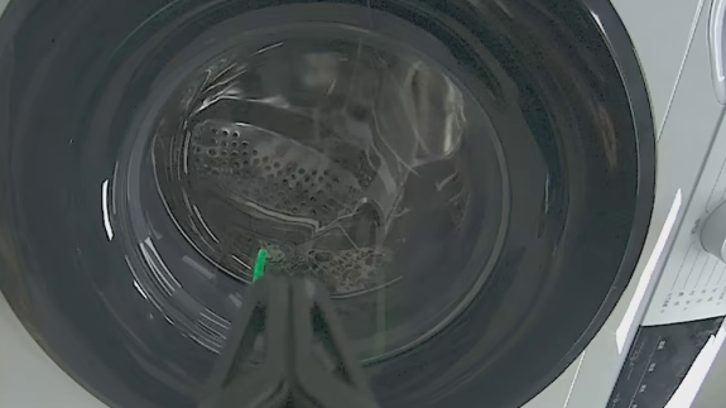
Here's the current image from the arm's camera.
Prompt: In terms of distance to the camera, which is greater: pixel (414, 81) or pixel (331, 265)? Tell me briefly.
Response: Pixel (331, 265), by depth.

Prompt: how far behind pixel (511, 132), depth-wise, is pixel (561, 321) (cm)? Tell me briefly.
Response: Just about 6.6 cm.

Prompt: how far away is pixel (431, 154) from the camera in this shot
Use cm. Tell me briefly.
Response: Around 48.0 cm.

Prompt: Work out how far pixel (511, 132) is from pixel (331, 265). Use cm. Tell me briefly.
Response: Straight line: 19.7 cm.

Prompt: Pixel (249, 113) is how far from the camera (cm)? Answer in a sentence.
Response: That's 47.6 cm.

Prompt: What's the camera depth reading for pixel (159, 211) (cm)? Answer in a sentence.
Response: I'd say 50.3 cm.

